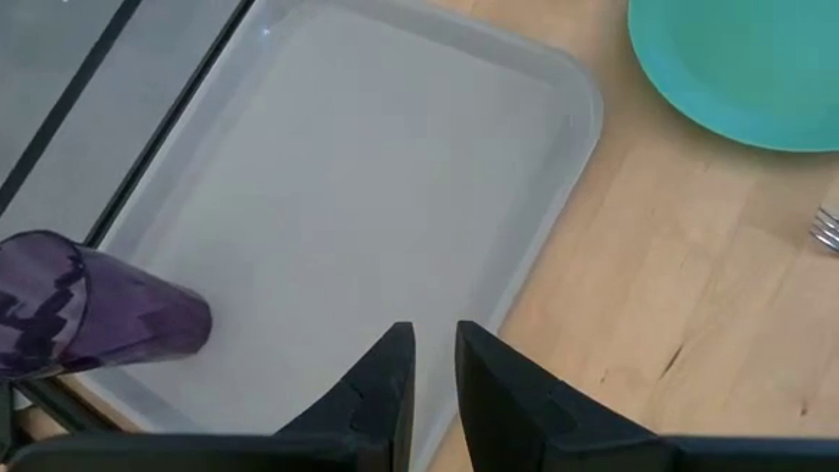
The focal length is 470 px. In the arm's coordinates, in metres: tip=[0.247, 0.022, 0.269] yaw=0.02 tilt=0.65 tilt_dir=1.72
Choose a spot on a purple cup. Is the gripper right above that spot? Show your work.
Purple cup: at (66, 311)
Spot straight below the gripper: (435, 388)
Error right in the picture ≈ -0.248 m
Error up in the picture ≈ 0.048 m
Picture right, in the arm's axes = (cos(yaw), sin(yaw)) = (cos(0.02), sin(0.02)) = (1.000, 0.020)
Picture up, in the arm's axes = (-sin(yaw), cos(yaw)) = (-0.020, 1.000)
Move = error right × picture right + error up × picture up = -0.248 × (1.000, 0.020) + 0.048 × (-0.020, 1.000) = (-0.249, 0.043) m
Goal = tip + move = (0.247, 0.022) + (-0.249, 0.043) = (-0.002, 0.065) m
Distance to move = √((-0.249)² + 0.043²) = 0.253 m
Lined up (within 0.02 m)? 0.253 ≥ 0.02, so no
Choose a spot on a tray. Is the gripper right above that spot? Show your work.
Tray: at (347, 200)
Spot straight below the gripper: (435, 388)
Error right in the picture ≈ -0.075 m
Error up in the picture ≈ 0.167 m
Picture right, in the arm's axes = (cos(yaw), sin(yaw)) = (cos(0.02), sin(0.02)) = (1.000, 0.020)
Picture up, in the arm's axes = (-sin(yaw), cos(yaw)) = (-0.020, 1.000)
Move = error right × picture right + error up × picture up = -0.075 × (1.000, 0.020) + 0.167 × (-0.020, 1.000) = (-0.078, 0.166) m
Goal = tip + move = (0.247, 0.022) + (-0.078, 0.166) = (0.169, 0.188) m
Distance to move = √((-0.078)² + 0.166²) = 0.183 m
Lined up (within 0.02 m)? 0.183 ≥ 0.02, so no
